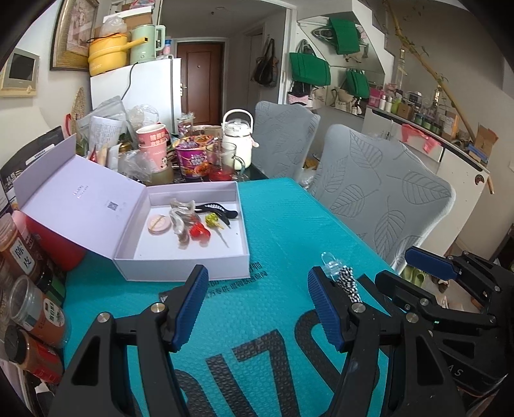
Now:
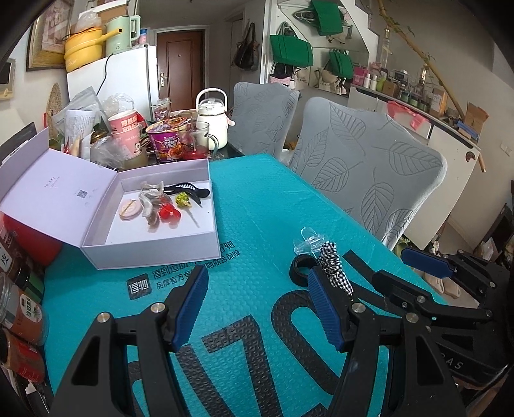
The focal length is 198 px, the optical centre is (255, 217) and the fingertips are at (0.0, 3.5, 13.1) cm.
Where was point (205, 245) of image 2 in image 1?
[234, 264]
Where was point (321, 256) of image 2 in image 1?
[339, 279]
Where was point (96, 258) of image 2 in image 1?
[127, 270]
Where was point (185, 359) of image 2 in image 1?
[216, 367]
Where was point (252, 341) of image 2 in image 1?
[278, 352]
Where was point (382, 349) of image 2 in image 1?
[384, 357]
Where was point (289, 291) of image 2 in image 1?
[310, 309]
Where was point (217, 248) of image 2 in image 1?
[246, 268]
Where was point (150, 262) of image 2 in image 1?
[181, 277]
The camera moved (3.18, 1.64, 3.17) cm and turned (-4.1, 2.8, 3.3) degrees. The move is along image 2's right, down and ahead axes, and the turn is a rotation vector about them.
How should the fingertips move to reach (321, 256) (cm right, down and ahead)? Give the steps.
In image 1: (339, 279)
Lens distortion: too large to triangulate
Depth ~ 27.6 cm
Right of the camera ~ 9.6 cm
Down from the camera ~ 5.7 cm
From the fingertips = (right, down, depth) - fingertips = (9.6, 5.7, 27.6) - (0.0, 3.5, 13.1) = (9.6, 2.2, 14.5) cm
Would the fingertips close on that exact spot? no
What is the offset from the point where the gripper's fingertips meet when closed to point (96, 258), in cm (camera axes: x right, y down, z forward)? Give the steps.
In image 1: (127, 270)
Lens distortion: too large to triangulate
Depth ~ 22.9 cm
Right of the camera ~ -24.8 cm
Down from the camera ~ 6.4 cm
From the fingertips = (right, down, depth) - fingertips = (-24.8, 6.4, 22.9) - (0.0, 3.5, 13.1) = (-24.8, 2.9, 9.8) cm
Would the fingertips close on that exact spot? no
